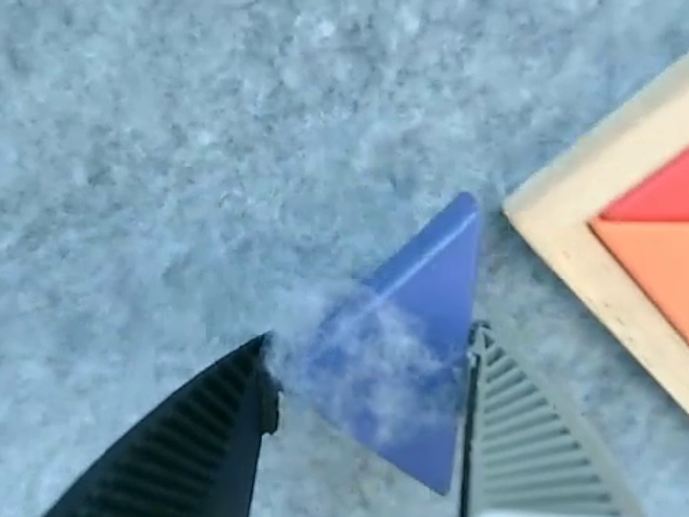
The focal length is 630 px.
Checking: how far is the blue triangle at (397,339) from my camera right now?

About 11.6 cm

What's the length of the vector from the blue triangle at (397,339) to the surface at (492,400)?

About 2.1 cm

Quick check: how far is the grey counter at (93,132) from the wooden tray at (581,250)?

About 8.8 cm

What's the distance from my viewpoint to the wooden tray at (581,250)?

About 11.4 cm

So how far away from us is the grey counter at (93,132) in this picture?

About 10.7 cm

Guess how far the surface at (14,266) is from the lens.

About 11.9 cm

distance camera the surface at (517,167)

About 11.4 cm

